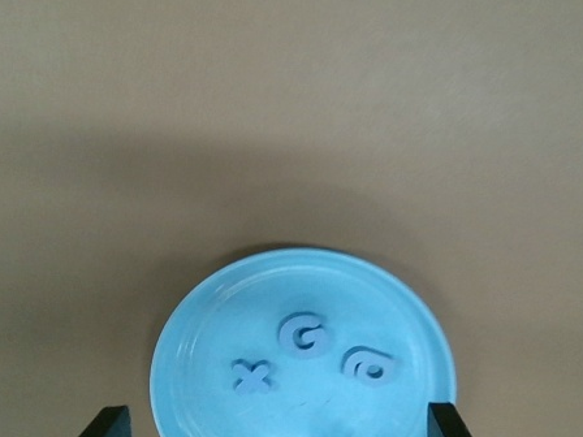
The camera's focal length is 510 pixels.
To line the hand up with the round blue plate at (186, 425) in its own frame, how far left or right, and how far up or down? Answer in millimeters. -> Go 73 mm to the left and 92 mm down.
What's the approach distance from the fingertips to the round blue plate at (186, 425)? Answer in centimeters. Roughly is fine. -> Approx. 17 cm.
